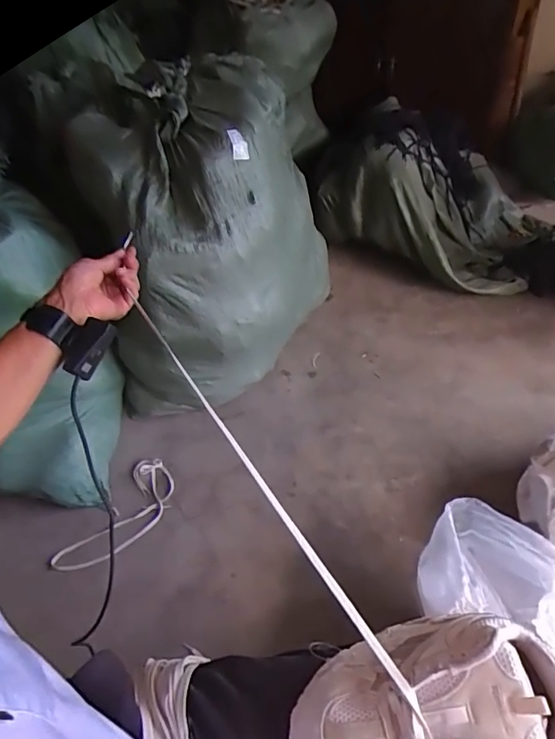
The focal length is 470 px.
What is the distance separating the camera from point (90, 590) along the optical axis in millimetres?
1029

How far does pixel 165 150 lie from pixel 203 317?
0.347 meters

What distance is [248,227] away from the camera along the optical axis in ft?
3.349

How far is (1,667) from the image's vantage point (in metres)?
0.257

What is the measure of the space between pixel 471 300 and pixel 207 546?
1.134 metres

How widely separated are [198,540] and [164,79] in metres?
1.026

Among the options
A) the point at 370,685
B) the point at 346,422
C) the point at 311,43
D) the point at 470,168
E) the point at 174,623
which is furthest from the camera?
the point at 470,168

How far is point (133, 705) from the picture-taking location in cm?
44.3

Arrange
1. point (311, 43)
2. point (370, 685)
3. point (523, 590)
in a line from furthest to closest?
point (311, 43) > point (523, 590) > point (370, 685)

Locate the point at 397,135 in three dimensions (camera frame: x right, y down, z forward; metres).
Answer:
(0.386, -0.750, 1.517)

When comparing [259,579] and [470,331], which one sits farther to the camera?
[470,331]

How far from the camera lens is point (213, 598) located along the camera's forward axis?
99.6cm

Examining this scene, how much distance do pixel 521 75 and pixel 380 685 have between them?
2.461 meters

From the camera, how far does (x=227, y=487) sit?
3.695ft

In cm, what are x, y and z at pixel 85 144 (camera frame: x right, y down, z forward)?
(-38.8, -45.4, 95.4)

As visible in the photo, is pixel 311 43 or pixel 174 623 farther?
pixel 311 43

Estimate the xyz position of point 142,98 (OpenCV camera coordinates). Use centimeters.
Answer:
(-28.7, -57.6, 100.8)

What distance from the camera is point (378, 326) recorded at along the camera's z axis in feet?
5.070

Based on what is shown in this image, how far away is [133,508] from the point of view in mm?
1135

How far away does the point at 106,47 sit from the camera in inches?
57.17

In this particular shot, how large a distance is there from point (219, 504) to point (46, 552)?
1.284 ft

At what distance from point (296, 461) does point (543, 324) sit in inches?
35.59

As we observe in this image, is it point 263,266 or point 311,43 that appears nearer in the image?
point 263,266
